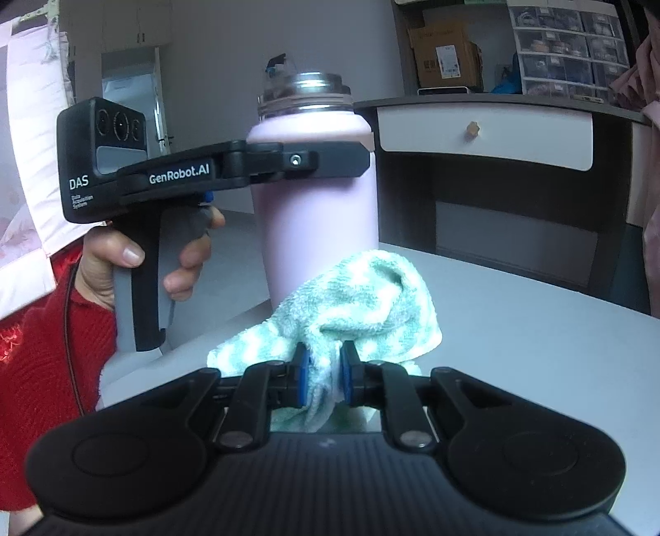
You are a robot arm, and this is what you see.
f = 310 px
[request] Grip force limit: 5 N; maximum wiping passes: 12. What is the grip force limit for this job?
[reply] The grip force limit is 5 N.
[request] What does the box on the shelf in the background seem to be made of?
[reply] It seems to be made of cardboard.
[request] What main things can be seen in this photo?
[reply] Two grippers, a hand, a bottle, a cloth, a desk, a box and storage drawers.
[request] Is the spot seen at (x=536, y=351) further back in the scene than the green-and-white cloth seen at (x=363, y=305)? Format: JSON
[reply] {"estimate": true}
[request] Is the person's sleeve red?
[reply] Yes, it is red.
